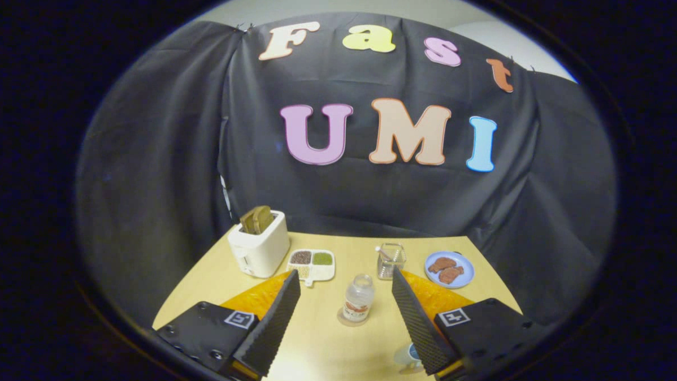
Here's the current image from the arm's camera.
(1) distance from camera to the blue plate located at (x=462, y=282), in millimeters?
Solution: Looks like 424 mm.
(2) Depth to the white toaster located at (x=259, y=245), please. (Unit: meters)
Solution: 0.430 m, roughly.
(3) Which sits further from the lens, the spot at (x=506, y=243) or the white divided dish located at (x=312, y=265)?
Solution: The more distant is the spot at (x=506, y=243).
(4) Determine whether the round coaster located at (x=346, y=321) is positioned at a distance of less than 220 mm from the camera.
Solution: no
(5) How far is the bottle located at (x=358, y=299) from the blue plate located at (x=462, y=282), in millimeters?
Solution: 394 mm
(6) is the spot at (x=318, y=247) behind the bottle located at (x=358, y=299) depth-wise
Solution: yes
